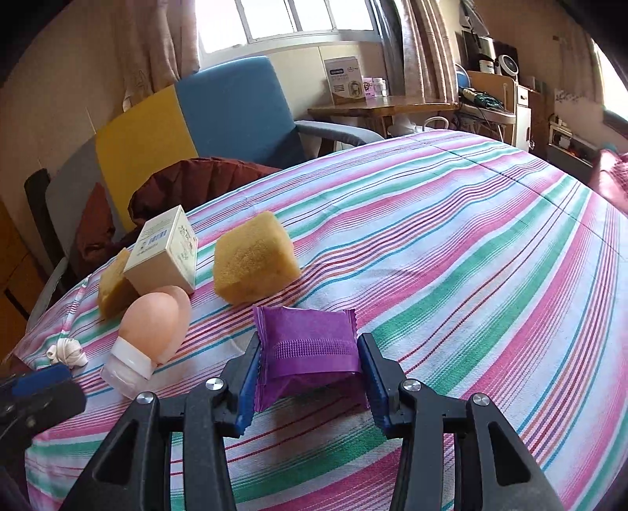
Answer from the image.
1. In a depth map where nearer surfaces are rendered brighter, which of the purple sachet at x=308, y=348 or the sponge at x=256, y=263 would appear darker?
the sponge
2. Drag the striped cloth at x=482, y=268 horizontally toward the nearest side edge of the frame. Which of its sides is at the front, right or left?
right
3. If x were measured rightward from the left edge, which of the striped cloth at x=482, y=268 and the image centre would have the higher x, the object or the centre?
the object
